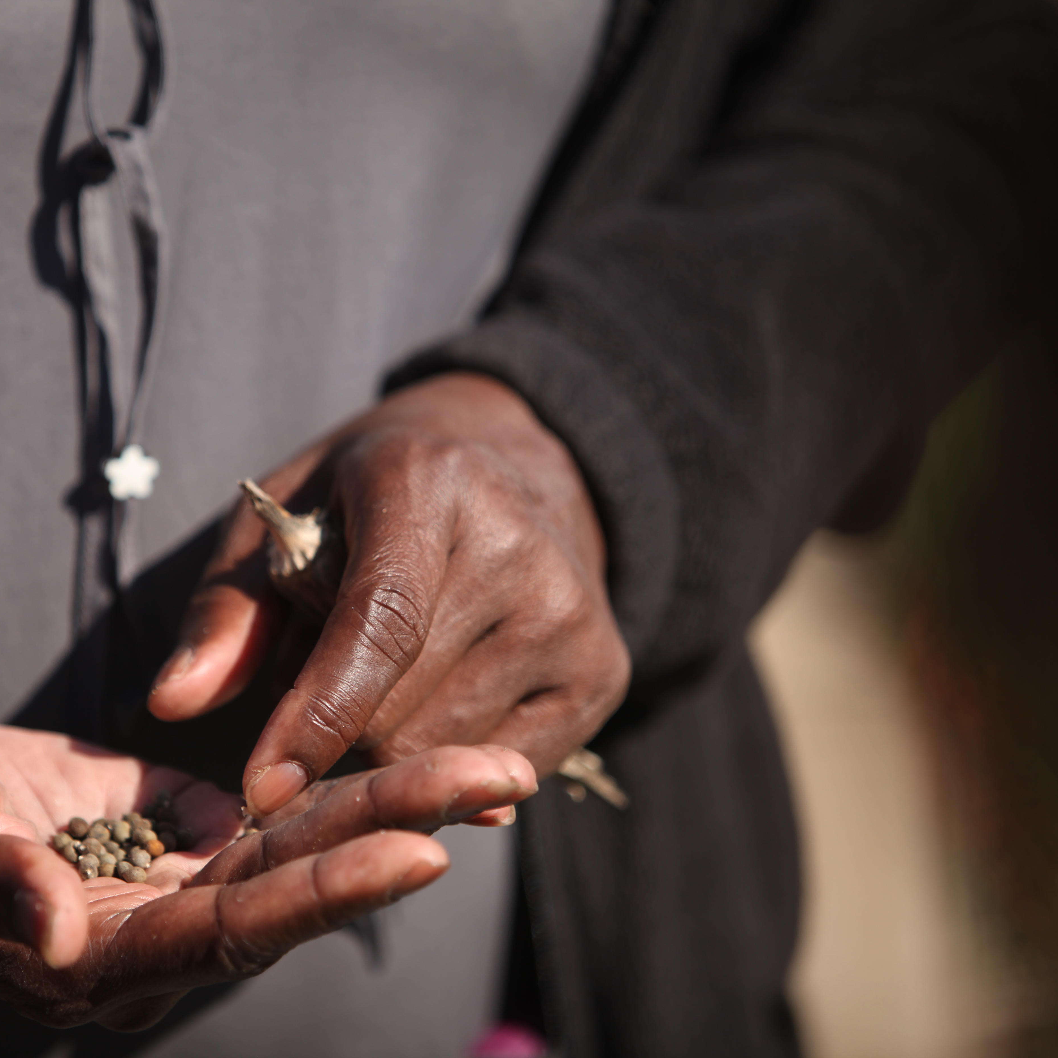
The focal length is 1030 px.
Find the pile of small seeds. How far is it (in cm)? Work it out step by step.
Location: (122, 841)
Edges: (62, 855), (189, 830)
Size in the image = √((189 - 62)² + (855 - 830)²) = 129 px
Real size ≈ 3.0 cm
Distance from the camera = focal length × real size / size in the image = 1030 × 3.0 / 129 = 24.0 cm
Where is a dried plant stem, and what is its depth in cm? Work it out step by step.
Location: (321, 586)
Edges: (241, 490), (622, 808)
Size in the image = √((622 - 241)² + (808 - 490)²) = 496 px
Real size ≈ 11.5 cm
Distance from the camera = focal length × real size / size in the image = 1030 × 11.5 / 496 = 23.9 cm
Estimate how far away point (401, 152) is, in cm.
32.7
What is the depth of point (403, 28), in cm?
31.4
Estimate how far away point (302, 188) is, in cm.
31.9
